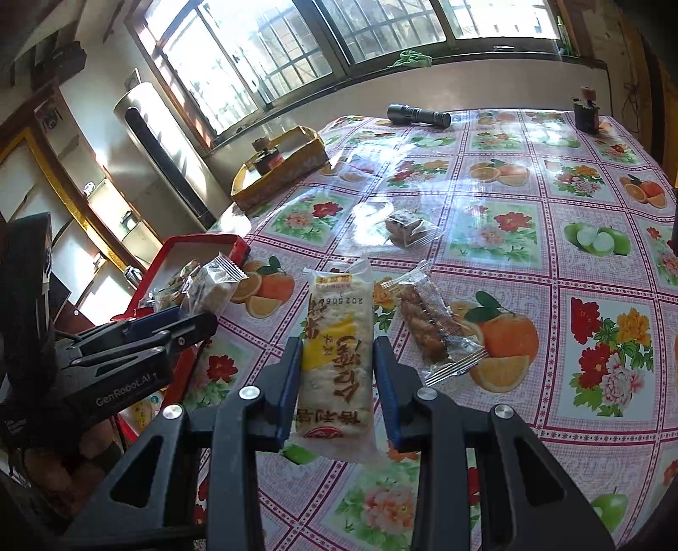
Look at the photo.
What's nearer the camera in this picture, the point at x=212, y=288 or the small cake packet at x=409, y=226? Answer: the point at x=212, y=288
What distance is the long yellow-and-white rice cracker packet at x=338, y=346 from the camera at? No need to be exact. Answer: 115 mm
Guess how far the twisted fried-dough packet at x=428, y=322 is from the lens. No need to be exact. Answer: 181 mm
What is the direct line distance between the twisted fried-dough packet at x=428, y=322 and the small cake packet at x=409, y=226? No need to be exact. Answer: 112 mm
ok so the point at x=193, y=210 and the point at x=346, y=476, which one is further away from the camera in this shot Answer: the point at x=193, y=210
